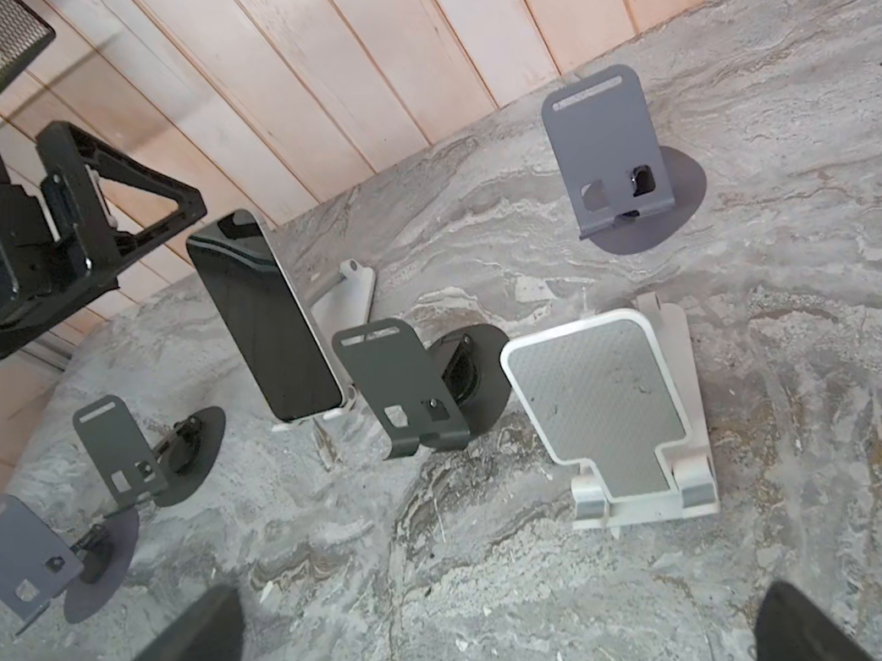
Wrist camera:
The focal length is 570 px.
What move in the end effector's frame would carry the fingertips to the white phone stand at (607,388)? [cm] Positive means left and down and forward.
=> (-4.8, 5.3, 13.2)
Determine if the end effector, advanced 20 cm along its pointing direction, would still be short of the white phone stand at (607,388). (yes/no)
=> no
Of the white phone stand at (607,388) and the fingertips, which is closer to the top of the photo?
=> the white phone stand at (607,388)
